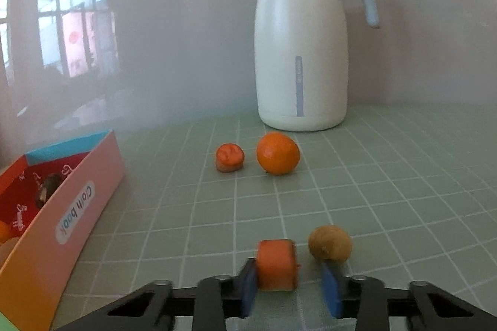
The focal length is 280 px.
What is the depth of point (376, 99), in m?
0.470
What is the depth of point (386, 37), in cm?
40.7
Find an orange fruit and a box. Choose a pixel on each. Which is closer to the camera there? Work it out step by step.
Orange fruit: pixel (277, 151), depth ≈ 25.0 cm
Box: pixel (55, 260), depth ≈ 14.5 cm
Compare the depths: 14.5 < 25.0
Answer: box
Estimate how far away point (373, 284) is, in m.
0.095
